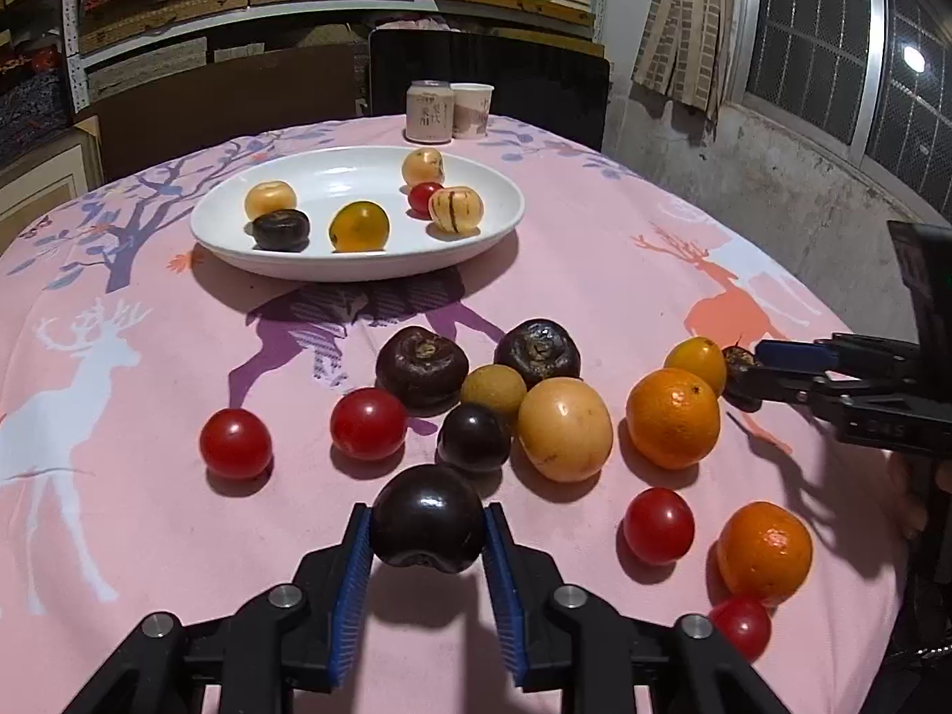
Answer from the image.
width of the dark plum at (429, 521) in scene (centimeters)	3
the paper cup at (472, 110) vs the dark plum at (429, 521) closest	dark plum
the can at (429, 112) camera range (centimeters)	47
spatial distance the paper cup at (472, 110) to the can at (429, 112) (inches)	3
